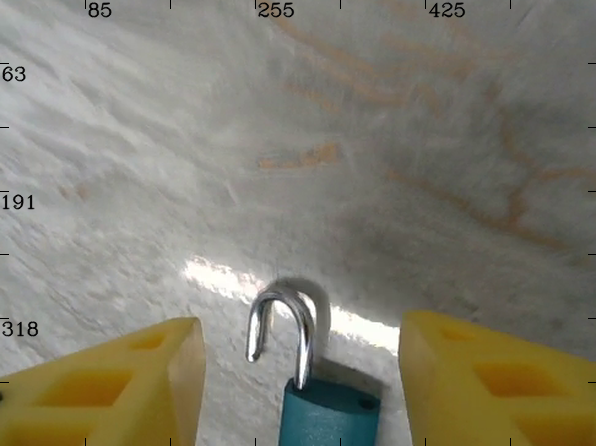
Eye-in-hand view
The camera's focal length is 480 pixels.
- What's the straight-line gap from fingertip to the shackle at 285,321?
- ~1.6 inches.
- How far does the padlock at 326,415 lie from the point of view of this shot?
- ~4.6 inches.
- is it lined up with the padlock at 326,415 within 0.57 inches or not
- No.
